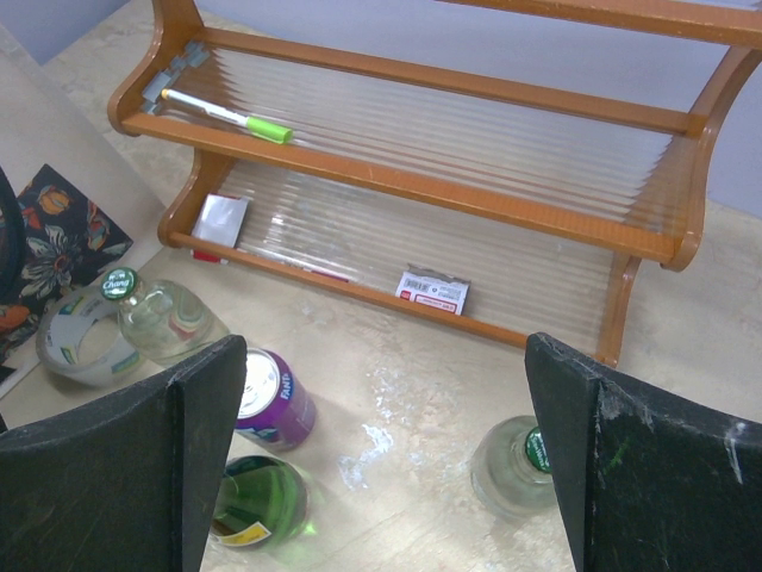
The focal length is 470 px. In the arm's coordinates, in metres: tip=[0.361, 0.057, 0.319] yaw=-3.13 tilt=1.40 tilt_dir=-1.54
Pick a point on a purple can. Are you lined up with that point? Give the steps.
Purple can: at (276, 414)
Going straight down, the gripper lands at: (412, 475)
Offset right in the image ~ -0.098 m
Offset up in the image ~ 0.030 m
Image right, in the arm's axes = (cos(yaw), sin(yaw)) = (cos(-3.13), sin(-3.13)) = (-1.000, -0.012)
Image up, in the arm's axes = (-sin(yaw), cos(yaw)) = (0.012, -1.000)
Move = offset right * image right + offset up * image up = -0.098 * (-1.000, -0.012) + 0.030 * (0.012, -1.000) = (0.098, -0.029) m
Goal = tip + move = (0.361, 0.057) + (0.098, -0.029) = (0.459, 0.028) m
Length of the move = sqrt(0.098**2 + (-0.029)**2) = 0.102 m
Lined up (within 0.02 m)? 0.102 >= 0.02, so no
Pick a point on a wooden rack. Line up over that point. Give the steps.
Wooden rack: at (628, 209)
Going straight down, the gripper lands at: (412, 475)
Offset right in the image ~ 0.180 m
Offset up in the image ~ 0.179 m
Image right, in the arm's axes = (cos(yaw), sin(yaw)) = (cos(-3.13), sin(-3.13)) = (-1.000, -0.012)
Image up, in the arm's axes = (-sin(yaw), cos(yaw)) = (0.012, -1.000)
Move = offset right * image right + offset up * image up = 0.180 * (-1.000, -0.012) + 0.179 * (0.012, -1.000) = (-0.178, -0.181) m
Goal = tip + move = (0.361, 0.057) + (-0.178, -0.181) = (0.183, -0.124) m
Length of the move = sqrt((-0.178)**2 + (-0.181)**2) = 0.254 m
Already lined up (within 0.02 m)? 0.254 >= 0.02, so no
